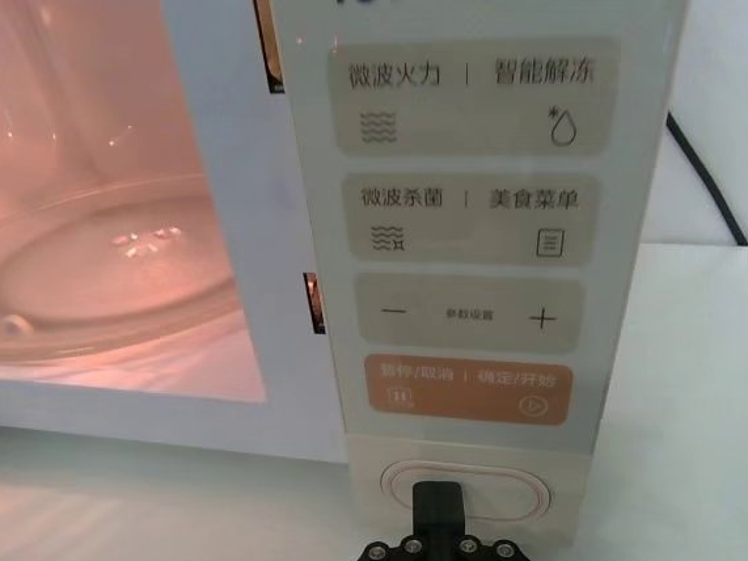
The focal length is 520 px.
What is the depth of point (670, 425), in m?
0.256
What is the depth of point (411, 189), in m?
0.119
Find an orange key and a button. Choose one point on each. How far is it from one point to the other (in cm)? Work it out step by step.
Orange key: pixel (470, 386), depth ≈ 14.9 cm
Button: pixel (490, 492), depth ≈ 17.3 cm
Offset across the image ≈ 4.0 cm
Depth offset = 17.3 − 14.9 = 2.4 cm
Straight-line distance = √(offset across the image² + depth offset²) = √(4.0² + 2.4²) = 4.7 cm
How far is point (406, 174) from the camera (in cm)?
11.7
